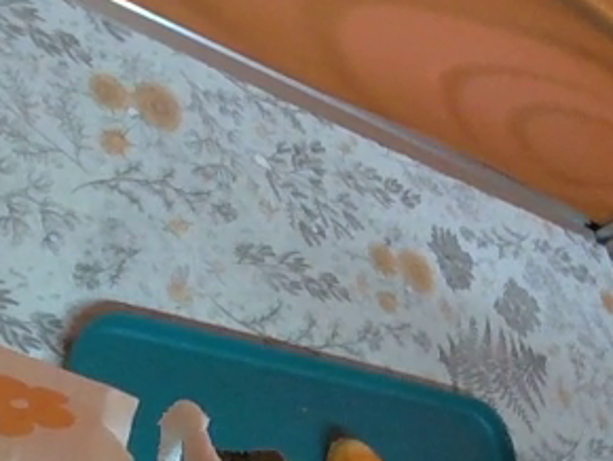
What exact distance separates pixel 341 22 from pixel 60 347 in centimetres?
37.2

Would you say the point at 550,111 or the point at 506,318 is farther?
the point at 550,111

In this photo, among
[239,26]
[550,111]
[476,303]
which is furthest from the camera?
[550,111]

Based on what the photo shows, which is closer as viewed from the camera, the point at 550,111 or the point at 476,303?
the point at 476,303

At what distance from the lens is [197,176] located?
565 millimetres

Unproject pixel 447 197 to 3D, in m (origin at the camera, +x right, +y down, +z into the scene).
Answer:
(0.128, -0.031, 0.781)

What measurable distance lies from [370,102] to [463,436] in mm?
308

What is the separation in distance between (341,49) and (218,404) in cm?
34.4

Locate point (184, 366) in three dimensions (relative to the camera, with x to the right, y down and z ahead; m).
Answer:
(-0.072, 0.080, 0.486)

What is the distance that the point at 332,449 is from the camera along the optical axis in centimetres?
53.0

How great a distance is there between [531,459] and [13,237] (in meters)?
0.459

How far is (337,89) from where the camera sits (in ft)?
2.452

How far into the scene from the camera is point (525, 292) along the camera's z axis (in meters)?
0.802

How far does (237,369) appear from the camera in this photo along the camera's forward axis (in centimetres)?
51.3

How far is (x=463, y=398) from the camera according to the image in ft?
2.129

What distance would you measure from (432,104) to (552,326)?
0.780 feet

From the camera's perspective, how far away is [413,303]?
0.674m

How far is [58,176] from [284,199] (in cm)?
18.9

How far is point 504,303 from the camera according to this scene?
2.512ft

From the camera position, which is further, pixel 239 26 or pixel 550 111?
pixel 550 111

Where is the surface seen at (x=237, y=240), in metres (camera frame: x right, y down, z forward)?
(-0.048, 0.006, 0.567)

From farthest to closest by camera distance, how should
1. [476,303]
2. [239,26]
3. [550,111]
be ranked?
[550,111], [476,303], [239,26]

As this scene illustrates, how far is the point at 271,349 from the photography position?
52.6 centimetres
